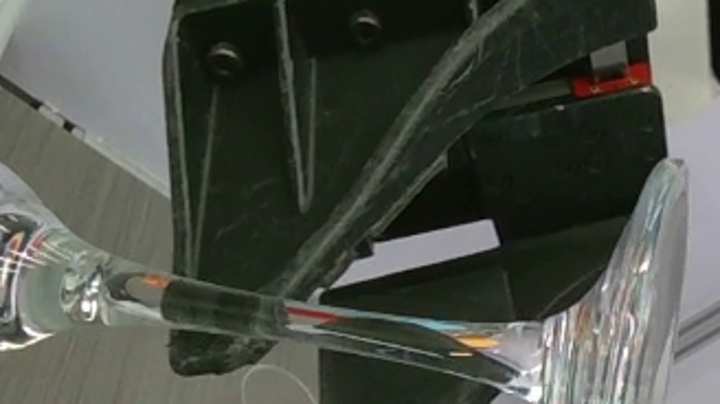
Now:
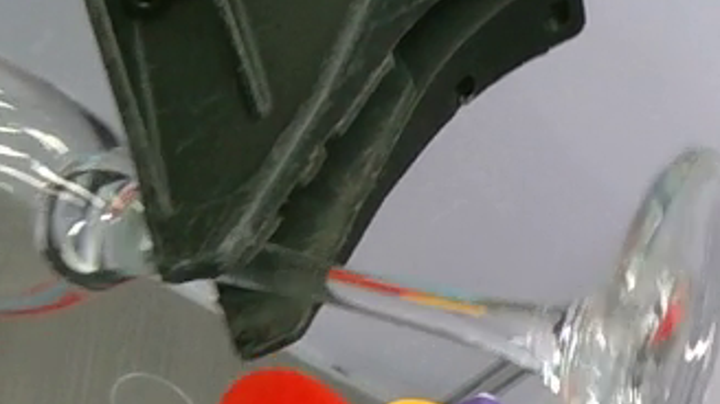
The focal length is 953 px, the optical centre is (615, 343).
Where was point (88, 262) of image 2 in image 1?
moved
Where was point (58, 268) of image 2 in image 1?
moved
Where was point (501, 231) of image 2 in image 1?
hidden
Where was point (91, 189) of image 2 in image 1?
moved
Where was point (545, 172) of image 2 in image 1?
hidden
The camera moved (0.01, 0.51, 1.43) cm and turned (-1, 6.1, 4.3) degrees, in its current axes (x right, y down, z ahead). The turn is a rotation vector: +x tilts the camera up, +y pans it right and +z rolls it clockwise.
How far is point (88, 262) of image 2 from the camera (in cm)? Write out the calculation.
Match in image 1: it moved, so can't triangulate
Depth ≈ 17.6 cm
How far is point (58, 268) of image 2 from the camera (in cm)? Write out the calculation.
Match in image 1: it moved, so can't triangulate
Depth ≈ 17.7 cm
